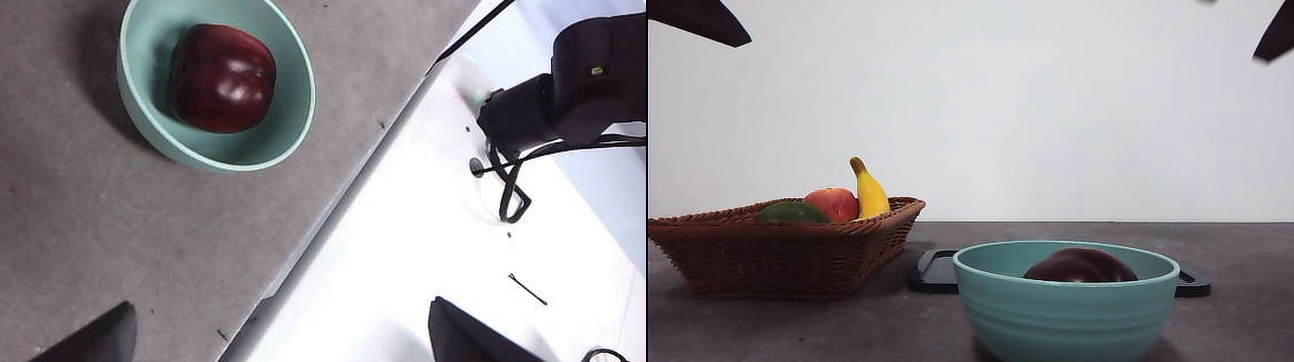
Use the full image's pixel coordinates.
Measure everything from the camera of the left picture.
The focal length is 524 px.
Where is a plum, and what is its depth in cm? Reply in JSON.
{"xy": [223, 80], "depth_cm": 29.0}
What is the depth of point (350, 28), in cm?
44.1
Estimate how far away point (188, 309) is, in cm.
30.7
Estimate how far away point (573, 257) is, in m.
0.537
